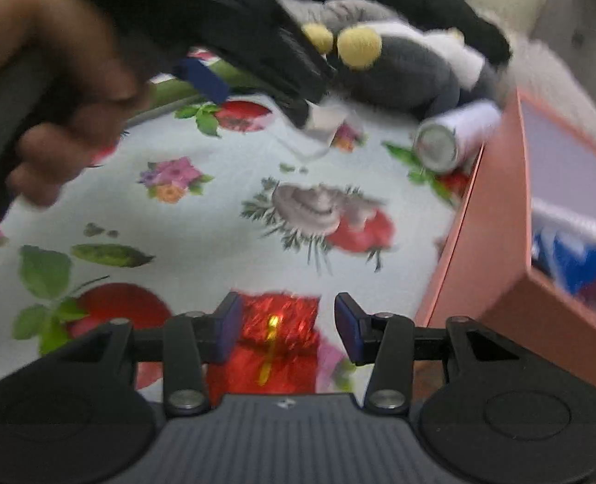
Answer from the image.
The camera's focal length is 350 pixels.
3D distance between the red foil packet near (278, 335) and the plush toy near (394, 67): 323 millimetres
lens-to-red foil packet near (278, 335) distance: 179 millimetres
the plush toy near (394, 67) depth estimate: 346 millimetres
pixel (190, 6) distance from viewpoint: 110 millimetres
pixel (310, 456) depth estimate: 49 millimetres
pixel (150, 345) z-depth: 92 millimetres
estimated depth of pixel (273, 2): 121 millimetres
